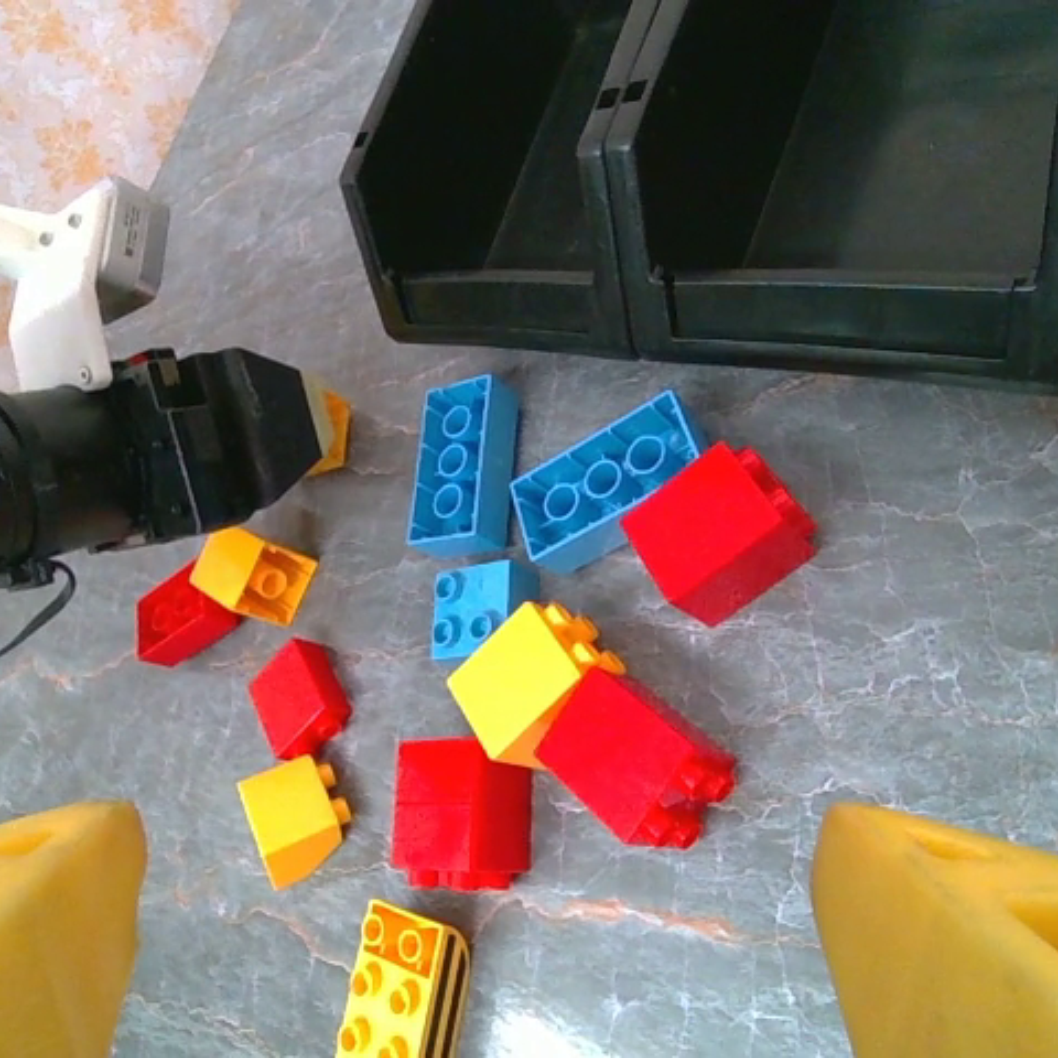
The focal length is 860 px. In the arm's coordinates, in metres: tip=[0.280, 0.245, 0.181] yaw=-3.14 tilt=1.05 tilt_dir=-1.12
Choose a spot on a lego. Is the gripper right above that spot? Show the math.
Lego: at (333, 428)
Where the gripper would land: (880, 893)
Gap right in the image ≈ -0.171 m
Gap up in the image ≈ 0.179 m
Image right, in the arm's axes = (cos(yaw), sin(yaw)) = (cos(-3.14), sin(-3.14)) = (-1.000, -0.002)
Image up, in the arm's axes = (-sin(yaw), cos(yaw)) = (0.002, -1.000)
Move = gap right * image right + gap up * image up = -0.171 * (-1.000, -0.002) + 0.179 * (0.002, -1.000) = (0.171, -0.179) m
New position = tip + move = (0.280, 0.245) + (0.171, -0.179) = (0.451, 0.066) m
Distance to move = sqrt(0.171^2 + (-0.179)^2) = 0.248 m
Lined up (within 0.02 m)? 0.248 >= 0.02, so no
